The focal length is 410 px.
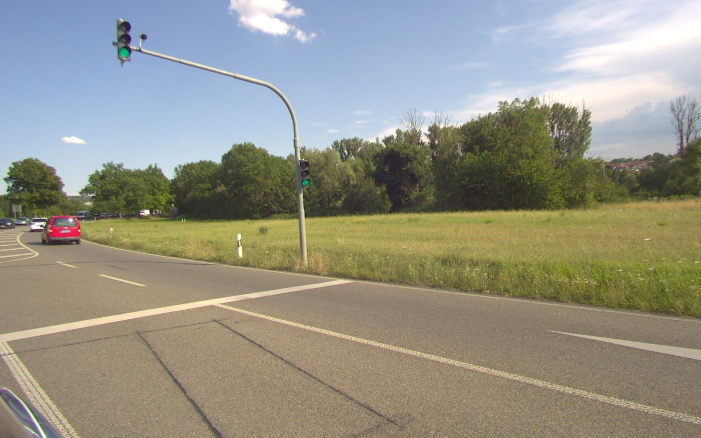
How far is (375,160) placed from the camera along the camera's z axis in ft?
225

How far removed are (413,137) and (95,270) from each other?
6971 centimetres

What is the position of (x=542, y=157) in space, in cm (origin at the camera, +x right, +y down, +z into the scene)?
(2271, -707, 4829)

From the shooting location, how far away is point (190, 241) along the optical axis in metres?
21.1

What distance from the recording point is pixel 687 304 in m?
6.11

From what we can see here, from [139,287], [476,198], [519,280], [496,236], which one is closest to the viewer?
[519,280]

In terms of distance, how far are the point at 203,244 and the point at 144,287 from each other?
10988mm

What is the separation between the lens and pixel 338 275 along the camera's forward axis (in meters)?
11.1

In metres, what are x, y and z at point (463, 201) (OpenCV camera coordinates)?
(14.37, -2.21, 51.99)

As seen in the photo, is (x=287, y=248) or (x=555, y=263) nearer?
(x=555, y=263)

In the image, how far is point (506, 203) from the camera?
47446 mm

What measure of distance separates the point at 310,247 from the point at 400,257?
4.34m

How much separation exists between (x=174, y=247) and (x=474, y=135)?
45352 mm

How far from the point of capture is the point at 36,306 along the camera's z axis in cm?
757

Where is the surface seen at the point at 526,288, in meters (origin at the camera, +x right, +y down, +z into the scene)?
(3.46, 1.33, 8.04)

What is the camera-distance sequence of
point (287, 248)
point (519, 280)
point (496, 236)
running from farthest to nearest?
point (287, 248) → point (496, 236) → point (519, 280)

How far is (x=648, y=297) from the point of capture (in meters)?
6.90

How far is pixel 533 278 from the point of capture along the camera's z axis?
26.7ft

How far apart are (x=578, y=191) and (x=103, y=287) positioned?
43.7 metres

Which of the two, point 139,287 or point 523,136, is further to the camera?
point 523,136

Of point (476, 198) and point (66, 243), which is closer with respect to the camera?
point (66, 243)

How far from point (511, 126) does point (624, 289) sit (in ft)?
147

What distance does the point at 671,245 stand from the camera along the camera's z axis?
32.9ft
